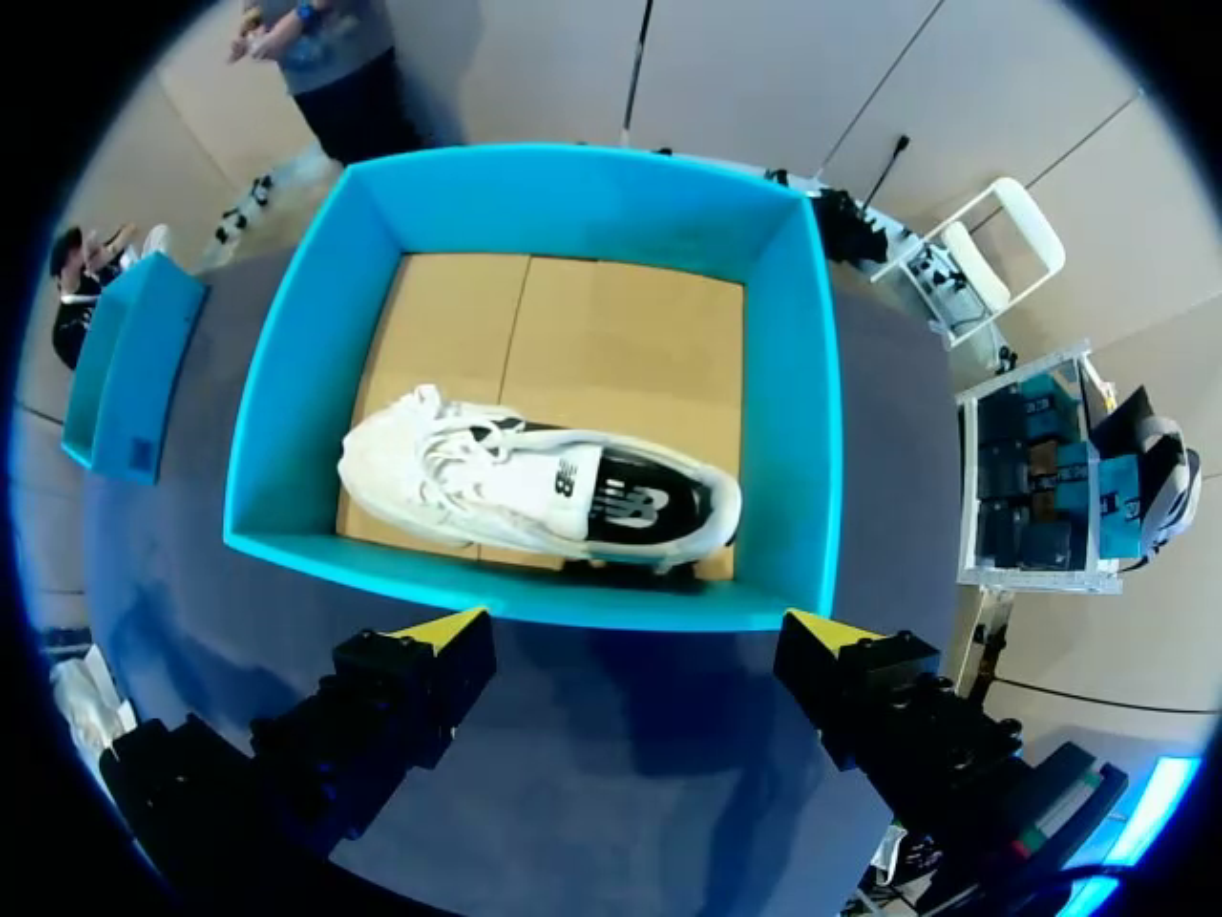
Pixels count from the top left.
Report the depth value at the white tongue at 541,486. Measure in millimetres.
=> 217 millimetres
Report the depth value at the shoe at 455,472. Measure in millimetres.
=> 225 millimetres
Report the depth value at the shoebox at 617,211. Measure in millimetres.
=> 278 millimetres
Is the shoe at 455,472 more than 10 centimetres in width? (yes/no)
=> no
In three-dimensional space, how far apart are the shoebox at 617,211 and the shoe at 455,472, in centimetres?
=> 24 centimetres
